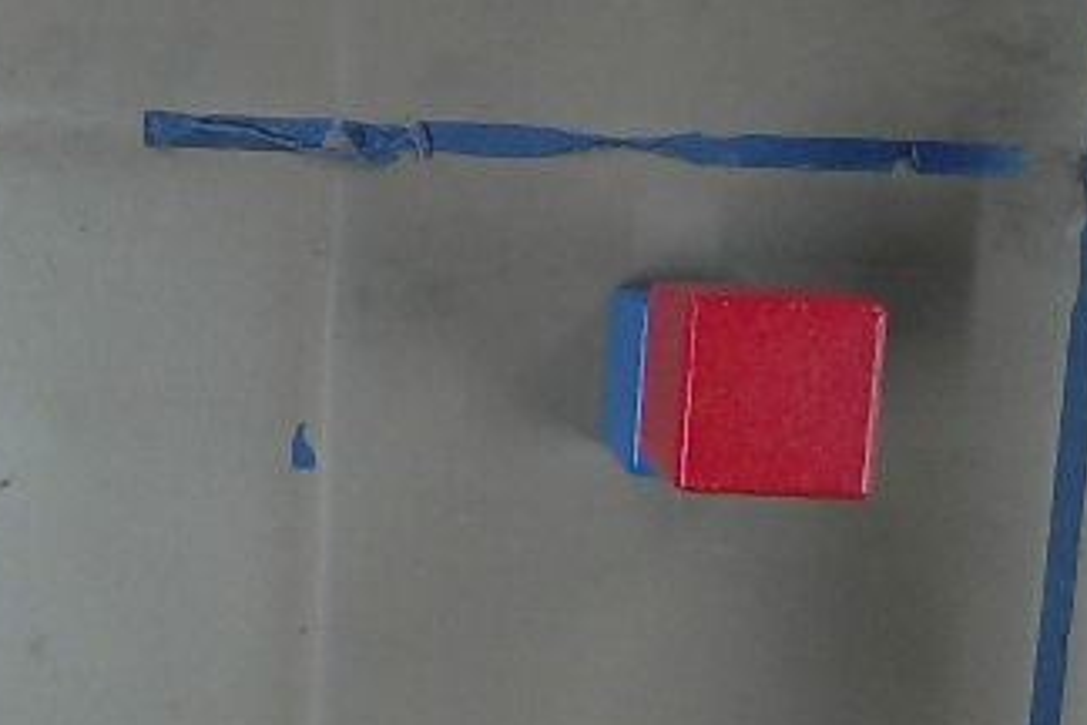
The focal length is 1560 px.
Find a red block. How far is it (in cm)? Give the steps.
Pixel: (763, 380)
Endpoints: (644, 385), (878, 399)
Apparent size = sqrt((878 - 644)^2 + (399 - 385)^2) = 234 px
Actual size ≈ 5.9 cm
Distance from the camera = focal length * actual size / apparent size = 1560 * 5.9 / 234 = 39.3 cm
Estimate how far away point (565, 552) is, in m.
0.488
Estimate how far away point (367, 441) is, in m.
0.482
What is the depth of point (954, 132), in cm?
47.3
